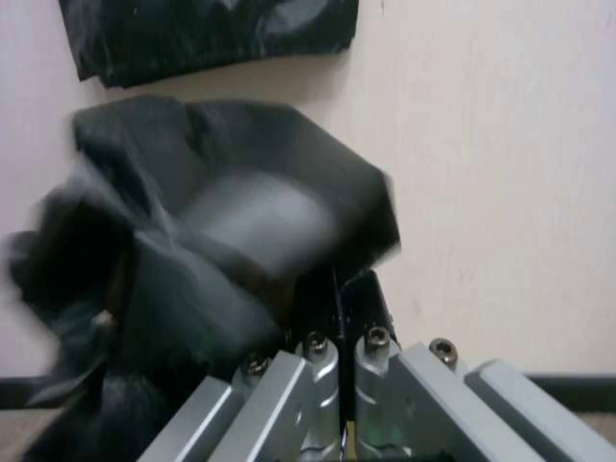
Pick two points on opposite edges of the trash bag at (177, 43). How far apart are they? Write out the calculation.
Actual size: about 30.3 cm
Edge pixels: (69, 43), (349, 43)
Apparent size = 349 - 69 = 280 px
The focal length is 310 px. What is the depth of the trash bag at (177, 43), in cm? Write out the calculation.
Depth = focal length * actual size / apparent size = 310 * 30.3 / 280 = 33.5 cm
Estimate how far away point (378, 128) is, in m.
0.394
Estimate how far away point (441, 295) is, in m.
0.477
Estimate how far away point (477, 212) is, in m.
0.425
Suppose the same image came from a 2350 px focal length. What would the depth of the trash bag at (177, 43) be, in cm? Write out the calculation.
Depth = focal length * actual size / apparent size = 2350 * 30.3 / 280 = 254.3 cm
